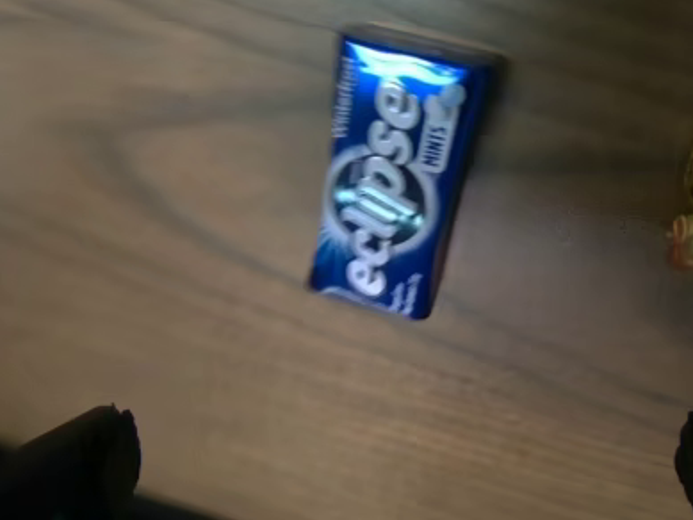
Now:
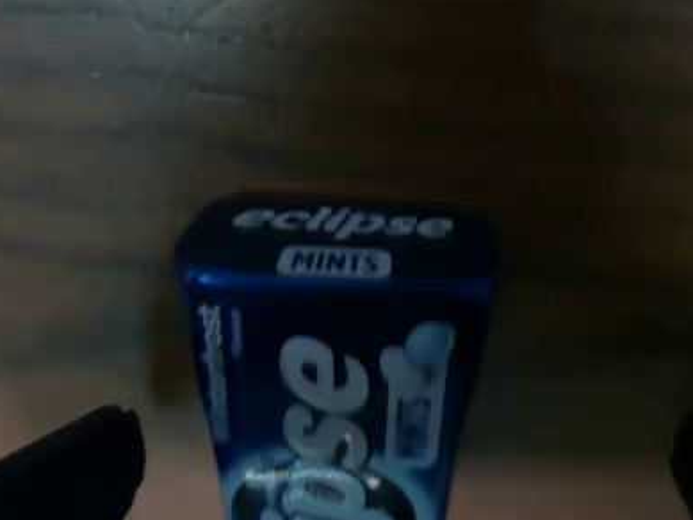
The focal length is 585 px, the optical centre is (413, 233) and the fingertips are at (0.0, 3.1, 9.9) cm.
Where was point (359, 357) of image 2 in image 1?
[416, 97]
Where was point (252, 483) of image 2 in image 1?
[345, 164]
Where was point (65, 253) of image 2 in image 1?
[273, 49]
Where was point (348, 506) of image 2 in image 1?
[392, 192]
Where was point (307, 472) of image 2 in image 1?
[375, 164]
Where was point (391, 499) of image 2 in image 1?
[415, 191]
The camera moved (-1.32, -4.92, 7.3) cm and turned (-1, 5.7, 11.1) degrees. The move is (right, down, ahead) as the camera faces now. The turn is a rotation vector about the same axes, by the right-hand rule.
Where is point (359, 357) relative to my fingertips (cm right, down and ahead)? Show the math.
Match in image 1: (416, 97)
Lens distortion: small
Corrected for the turn = (416, 97) rotated by (1, -5.7, -11.1) degrees = (330, 93)
Shift in y = 93 - 357 = -264 px
Pixels from centre = 93 - 233 = -140 px
Depth = (focal length * move down - pixels from centre * move ahead) / shift = (585 * (-4.92) - (-140) * 7.3) / (-264) = (-2878.2 - (-1022)) / (-264) = -1856.2 / (-264) = 7.0 cm
Right of the camera = (x - centre x) * depth / focal length = (359 - 413) * 7.0 / 585 = -0.6 cm
Down from the camera = (y - centre y) * depth / focal length = (357 - 233) * 7.0 / 585 = 1.5 cm
Offset = (right, down, depth) - fingertips = (-0.6, 1.5, 7.0) - (0.0, 3.1, 9.9) = (-0.6, -1.6, -2.9) cm
Between the fingers? no
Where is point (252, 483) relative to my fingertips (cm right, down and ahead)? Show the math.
Match in image 1: (345, 164)
Lens distortion: small
Corrected for the turn = (345, 164) rotated by (1, -5.7, -11.1) degrees = (272, 173)
Shift in y = 173 - 483 = -310 px
Pixels from centre = 173 - 233 = -60 px
Depth = (focal length * move down - pixels from centre * move ahead) / shift = (585 * (-4.92) - (-60) * 7.3) / (-310) = (-2878.2 - (-438)) / (-310) = -2440.2 / (-310) = 7.9 cm
Right of the camera = (x - centre x) * depth / focal length = (252 - 413) * 7.9 / 585 = -2.2 cm
Down from the camera = (y - centre y) * depth / focal length = (483 - 233) * 7.9 / 585 = 3.4 cm
Offset = (right, down, depth) - fingertips = (-2.2, 3.4, 7.9) - (0.0, 3.1, 9.9) = (-2.2, 0.3, -2.0) cm
Between the fingers? maybe
